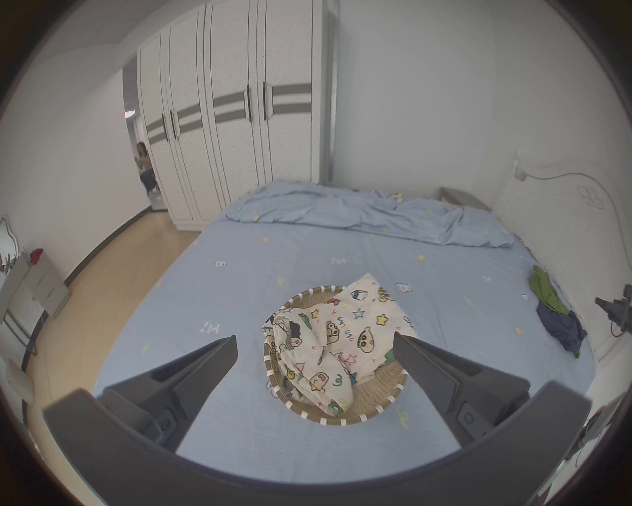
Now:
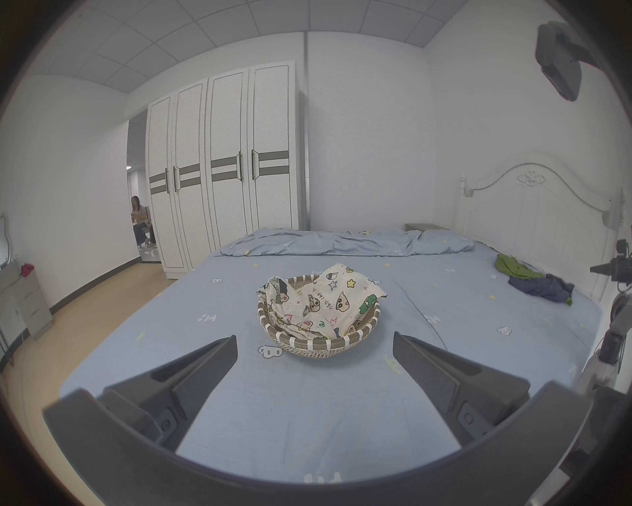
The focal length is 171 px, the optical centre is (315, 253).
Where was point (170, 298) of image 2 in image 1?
[170, 291]
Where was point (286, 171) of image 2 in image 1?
[308, 109]
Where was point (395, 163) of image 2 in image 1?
[443, 114]
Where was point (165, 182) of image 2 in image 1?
[163, 129]
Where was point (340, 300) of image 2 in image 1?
[364, 337]
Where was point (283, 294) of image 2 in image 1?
[296, 338]
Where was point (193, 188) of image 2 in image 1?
[194, 133]
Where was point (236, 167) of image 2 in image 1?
[244, 104]
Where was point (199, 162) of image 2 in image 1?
[199, 101]
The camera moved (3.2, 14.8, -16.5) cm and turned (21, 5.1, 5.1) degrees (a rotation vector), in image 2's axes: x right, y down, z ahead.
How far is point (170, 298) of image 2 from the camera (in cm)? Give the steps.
Same point in image 1: (170, 291)
Lens distortion: too large to triangulate
Depth by eye ≈ 48.6 cm
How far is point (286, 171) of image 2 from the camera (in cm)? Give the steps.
Same point in image 1: (308, 109)
Lens distortion: too large to triangulate
Depth by eye ≈ 126.3 cm
